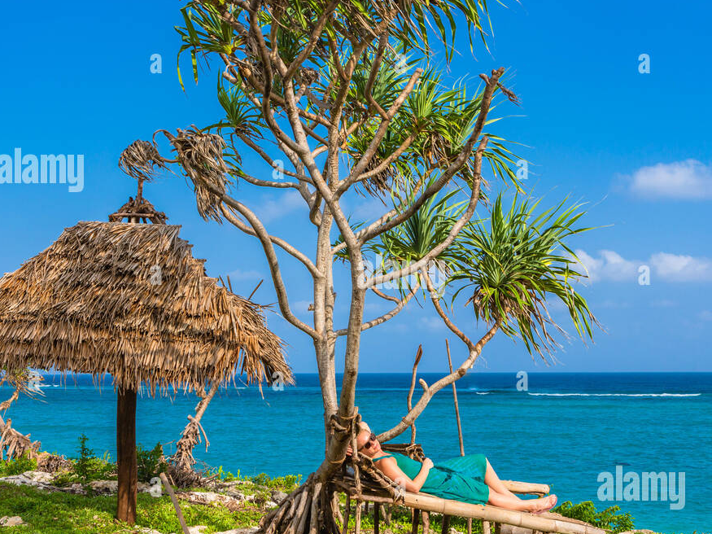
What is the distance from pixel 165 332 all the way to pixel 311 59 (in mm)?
2811

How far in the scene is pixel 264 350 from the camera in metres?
6.86

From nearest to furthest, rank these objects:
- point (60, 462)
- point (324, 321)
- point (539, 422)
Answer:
point (324, 321) < point (60, 462) < point (539, 422)

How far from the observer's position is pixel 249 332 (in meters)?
6.66

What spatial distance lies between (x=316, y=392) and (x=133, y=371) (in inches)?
2374

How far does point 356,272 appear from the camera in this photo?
534 centimetres

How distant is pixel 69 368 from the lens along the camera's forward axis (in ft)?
20.5

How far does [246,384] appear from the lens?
6.55m

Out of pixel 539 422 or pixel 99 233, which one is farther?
pixel 539 422

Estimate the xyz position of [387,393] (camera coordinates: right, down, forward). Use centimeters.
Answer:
(304, 1210, 6697)

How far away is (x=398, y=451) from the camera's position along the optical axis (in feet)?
21.2

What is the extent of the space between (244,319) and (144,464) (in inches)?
128

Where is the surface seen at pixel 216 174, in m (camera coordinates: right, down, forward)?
(-1.13, -0.74, 5.88)

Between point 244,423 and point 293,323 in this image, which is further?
point 244,423

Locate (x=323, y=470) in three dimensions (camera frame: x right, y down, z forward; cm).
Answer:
(-27, 172, 589)

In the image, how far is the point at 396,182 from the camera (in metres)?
7.27

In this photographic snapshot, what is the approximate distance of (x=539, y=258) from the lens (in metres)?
6.65

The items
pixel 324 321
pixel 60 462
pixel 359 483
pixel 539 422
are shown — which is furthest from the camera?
pixel 539 422

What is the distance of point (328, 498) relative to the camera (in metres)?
5.88

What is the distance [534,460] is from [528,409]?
825 inches

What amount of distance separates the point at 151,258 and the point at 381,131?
2390 millimetres

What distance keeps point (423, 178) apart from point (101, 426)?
36.7 m

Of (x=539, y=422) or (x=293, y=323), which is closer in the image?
(x=293, y=323)
